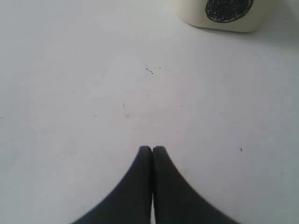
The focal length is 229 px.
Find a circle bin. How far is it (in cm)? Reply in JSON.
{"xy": [224, 14], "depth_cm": 36.1}
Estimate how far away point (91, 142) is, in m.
0.24
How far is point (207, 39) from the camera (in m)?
0.38
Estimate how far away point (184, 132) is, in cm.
26.2
